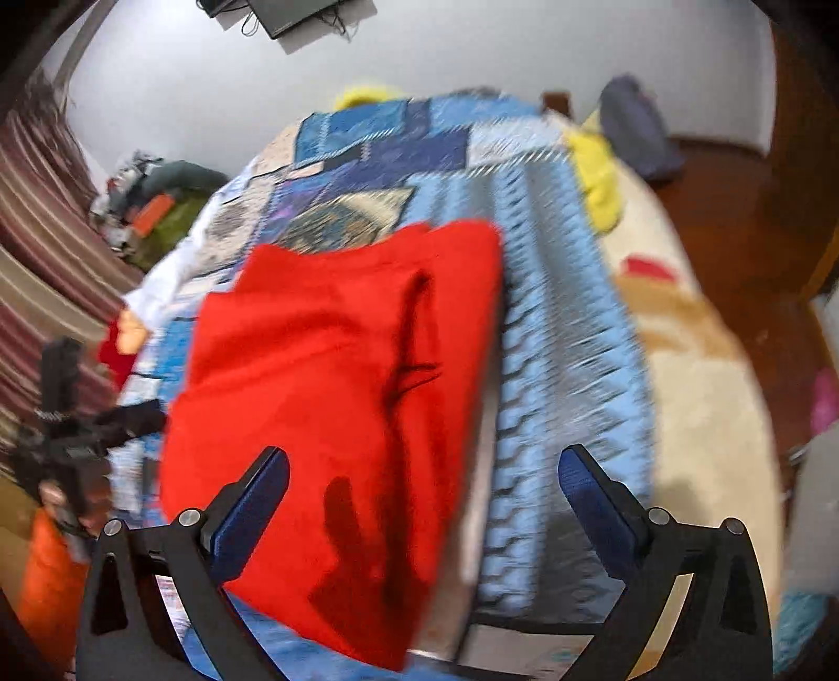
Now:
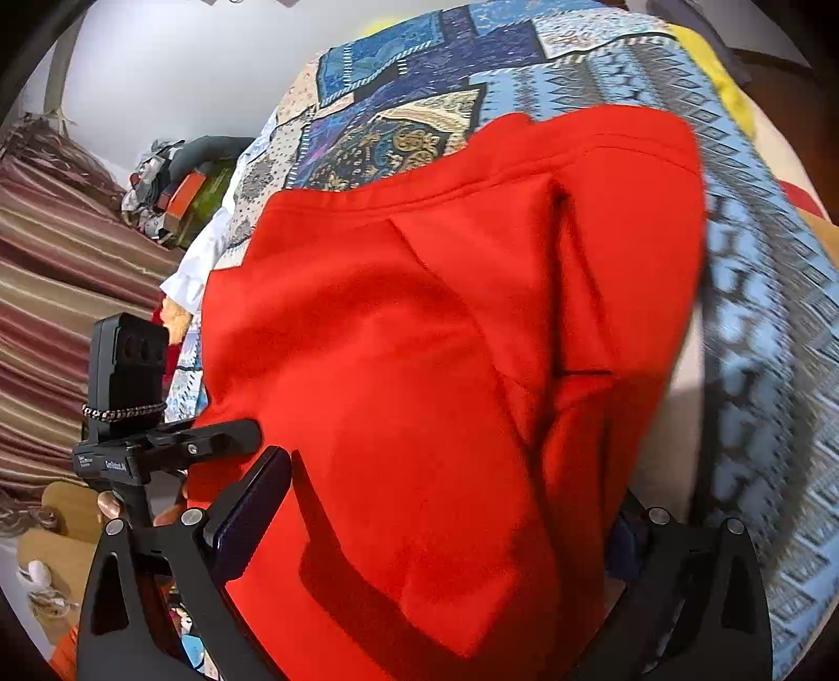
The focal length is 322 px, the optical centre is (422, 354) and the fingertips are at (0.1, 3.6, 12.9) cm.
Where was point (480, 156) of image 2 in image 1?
[391, 249]
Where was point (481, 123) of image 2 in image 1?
[402, 222]
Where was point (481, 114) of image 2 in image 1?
[405, 214]
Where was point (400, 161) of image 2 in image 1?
[347, 240]
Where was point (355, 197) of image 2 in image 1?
[313, 261]
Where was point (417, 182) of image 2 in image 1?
[353, 258]
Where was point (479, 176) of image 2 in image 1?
[389, 260]
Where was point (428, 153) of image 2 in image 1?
[365, 238]
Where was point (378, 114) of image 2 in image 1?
[338, 198]
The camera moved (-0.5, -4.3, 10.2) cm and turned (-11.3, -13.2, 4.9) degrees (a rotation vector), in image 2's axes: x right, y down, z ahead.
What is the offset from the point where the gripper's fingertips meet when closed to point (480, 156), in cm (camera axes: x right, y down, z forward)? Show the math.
Same point in image 1: (391, 249)
Lens distortion: too large to triangulate
Depth ≈ 12.0 cm
Right of the camera ≈ 2.5 cm
Down from the camera ≈ -8.7 cm
From the fingertips = (right, down, depth) - fingertips = (2.5, -8.7, 12.0) - (0.1, 3.6, 12.9) = (2.4, -12.3, -0.9) cm
Between the fingers? no
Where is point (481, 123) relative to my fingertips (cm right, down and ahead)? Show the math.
Same point in image 1: (402, 222)
Lens distortion: too large to triangulate
Depth ≈ 15.3 cm
Right of the camera ≈ 3.5 cm
Down from the camera ≈ -13.7 cm
From the fingertips = (right, down, depth) - fingertips = (3.5, -13.7, 15.3) - (0.1, 3.6, 12.9) = (3.4, -17.3, 2.4) cm
Between the fingers? no
